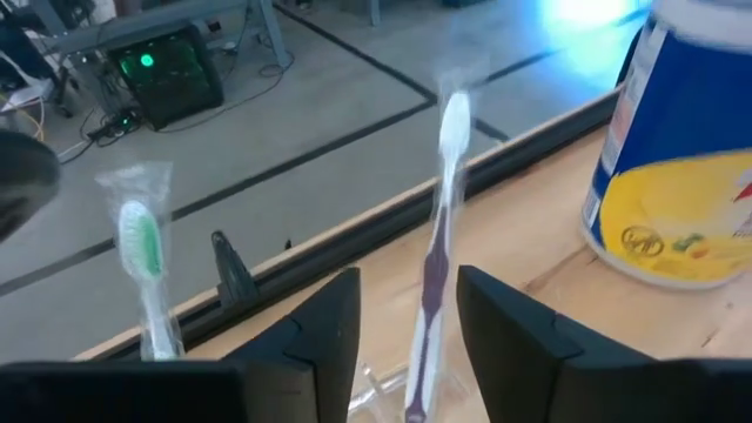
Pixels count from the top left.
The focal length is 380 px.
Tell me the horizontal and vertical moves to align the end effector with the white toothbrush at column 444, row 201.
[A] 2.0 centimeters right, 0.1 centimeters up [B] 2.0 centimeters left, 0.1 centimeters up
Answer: A
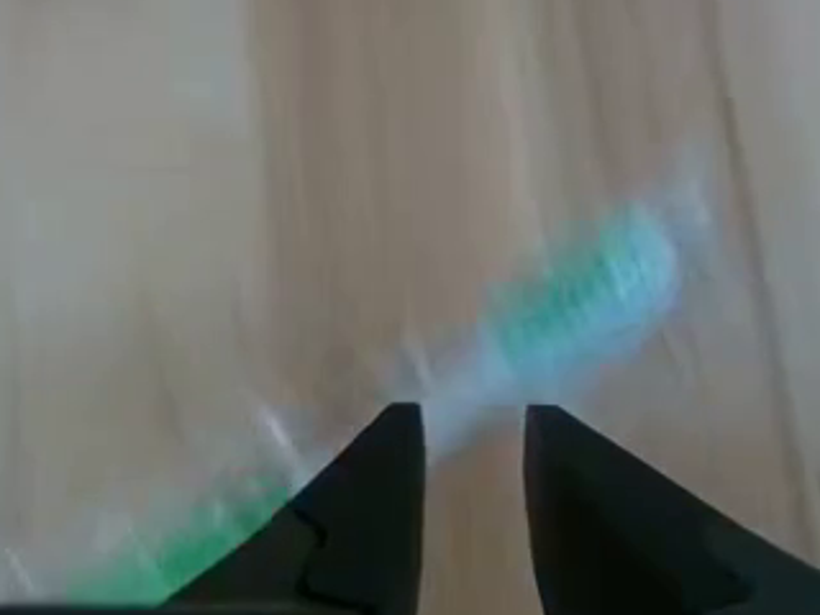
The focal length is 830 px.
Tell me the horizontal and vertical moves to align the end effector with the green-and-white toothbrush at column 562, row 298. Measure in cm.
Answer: 1.6 centimeters right, 0.9 centimeters up
